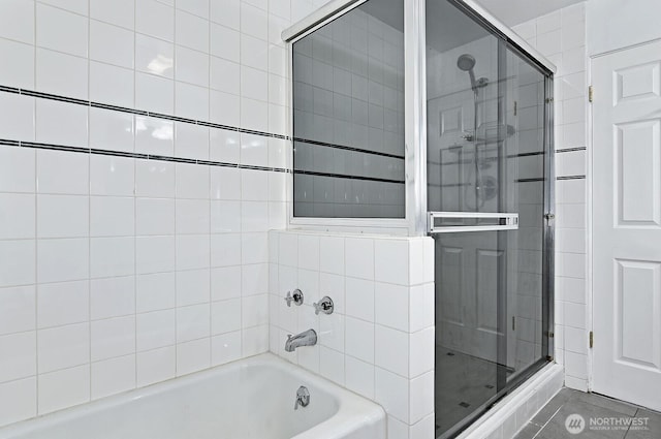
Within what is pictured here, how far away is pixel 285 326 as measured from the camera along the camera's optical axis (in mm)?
1851

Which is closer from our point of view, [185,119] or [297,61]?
[185,119]

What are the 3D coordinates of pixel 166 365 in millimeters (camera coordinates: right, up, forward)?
(-708, -630, 1612)

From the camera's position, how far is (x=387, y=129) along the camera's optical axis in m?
1.50

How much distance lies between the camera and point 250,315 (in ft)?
6.22

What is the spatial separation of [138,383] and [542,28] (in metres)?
3.13

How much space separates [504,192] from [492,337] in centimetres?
74

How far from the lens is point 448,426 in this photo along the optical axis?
4.99 ft

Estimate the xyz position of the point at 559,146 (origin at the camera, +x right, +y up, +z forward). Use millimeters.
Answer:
(1504, 482, 2449)

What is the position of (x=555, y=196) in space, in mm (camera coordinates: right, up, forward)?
(1478, 149, 2451)

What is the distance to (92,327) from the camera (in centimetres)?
143

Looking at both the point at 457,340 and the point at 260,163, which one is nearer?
the point at 457,340

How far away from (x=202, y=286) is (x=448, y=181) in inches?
46.8

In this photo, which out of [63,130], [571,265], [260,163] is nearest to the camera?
[63,130]

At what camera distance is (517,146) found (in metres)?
2.08

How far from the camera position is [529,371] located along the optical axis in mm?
2168

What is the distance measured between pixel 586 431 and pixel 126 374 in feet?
7.23

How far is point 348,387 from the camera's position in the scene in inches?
59.4

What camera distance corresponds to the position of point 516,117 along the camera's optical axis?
2068 millimetres

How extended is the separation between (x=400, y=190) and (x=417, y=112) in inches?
11.8

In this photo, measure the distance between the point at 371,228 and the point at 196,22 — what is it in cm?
122

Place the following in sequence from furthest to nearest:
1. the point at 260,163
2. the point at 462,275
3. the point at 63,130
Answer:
the point at 260,163
the point at 462,275
the point at 63,130
